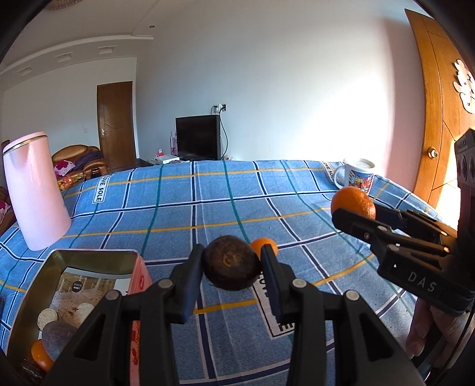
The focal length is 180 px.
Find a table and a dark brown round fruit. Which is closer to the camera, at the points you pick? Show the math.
Table: at (207, 190), depth ~ 39.0 cm
Dark brown round fruit: at (230, 262), depth ~ 10.4 cm
Depths: 10.4 < 39.0
Closer: dark brown round fruit
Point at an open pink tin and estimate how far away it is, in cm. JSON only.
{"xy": [88, 267], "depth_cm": 17.4}
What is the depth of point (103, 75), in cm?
246.8
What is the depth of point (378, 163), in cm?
85.2
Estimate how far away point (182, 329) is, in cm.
13.7
